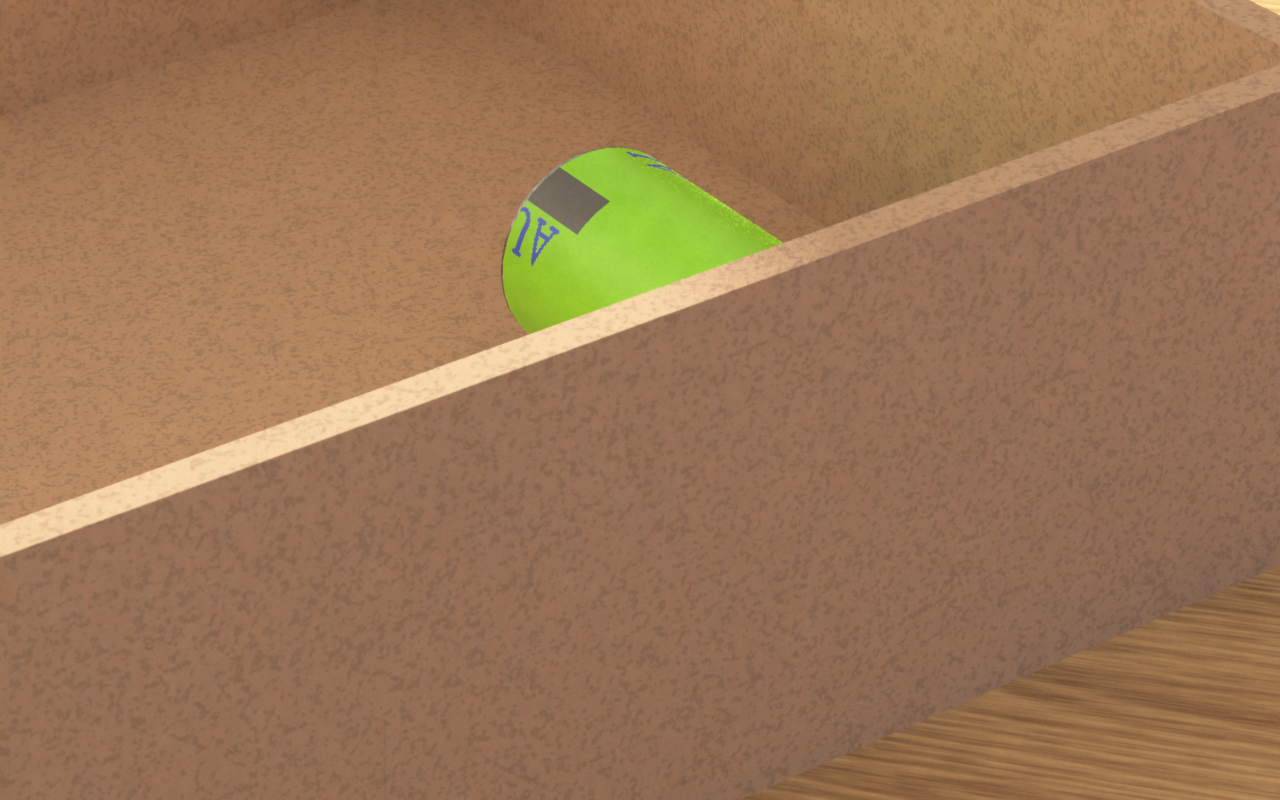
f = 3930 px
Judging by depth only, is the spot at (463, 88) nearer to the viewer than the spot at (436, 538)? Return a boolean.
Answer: false
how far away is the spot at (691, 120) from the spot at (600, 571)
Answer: The straight-line distance between the spot at (600, 571) and the spot at (691, 120) is 12.6 inches.
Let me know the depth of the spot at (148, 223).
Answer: The spot at (148, 223) has a depth from the camera of 41.3 inches.
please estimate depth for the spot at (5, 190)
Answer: The range from the camera to the spot at (5, 190) is 42.1 inches.
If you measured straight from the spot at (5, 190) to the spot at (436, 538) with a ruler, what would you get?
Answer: Between the spot at (5, 190) and the spot at (436, 538), the distance is 14.3 inches.
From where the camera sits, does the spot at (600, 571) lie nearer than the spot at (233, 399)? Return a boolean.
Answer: true
